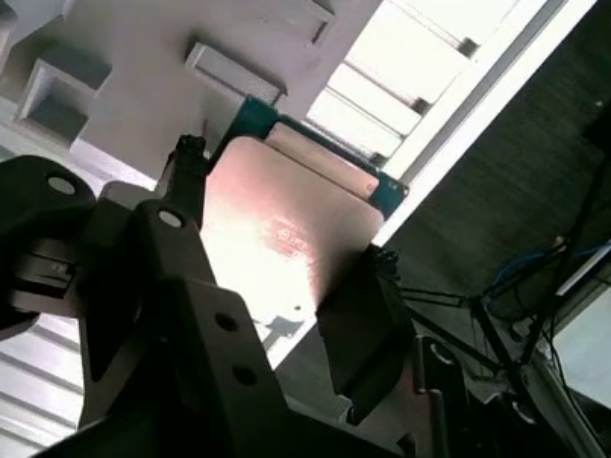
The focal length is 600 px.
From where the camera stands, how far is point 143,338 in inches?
3.43

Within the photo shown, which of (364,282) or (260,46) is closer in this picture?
(364,282)

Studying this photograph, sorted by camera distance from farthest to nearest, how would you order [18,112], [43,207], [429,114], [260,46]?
[429,114], [260,46], [18,112], [43,207]

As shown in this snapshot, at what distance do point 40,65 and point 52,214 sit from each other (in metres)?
0.23

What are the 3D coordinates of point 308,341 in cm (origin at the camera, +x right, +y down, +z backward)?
(0.6, 29.1, -154.5)

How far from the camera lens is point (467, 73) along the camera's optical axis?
0.36 m

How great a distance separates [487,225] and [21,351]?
1171mm

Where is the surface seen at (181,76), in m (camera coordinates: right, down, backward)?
(-0.070, -0.085, -0.338)

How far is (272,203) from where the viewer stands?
0.14m

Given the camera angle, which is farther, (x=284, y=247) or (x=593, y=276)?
(x=593, y=276)

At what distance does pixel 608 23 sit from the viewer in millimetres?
1215

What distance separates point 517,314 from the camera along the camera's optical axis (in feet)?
4.75

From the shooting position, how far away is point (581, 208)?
4.500 ft

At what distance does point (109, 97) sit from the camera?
1.116 feet

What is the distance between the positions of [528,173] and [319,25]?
113.8 centimetres

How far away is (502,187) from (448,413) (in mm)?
1343

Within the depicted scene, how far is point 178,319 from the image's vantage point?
0.08 meters

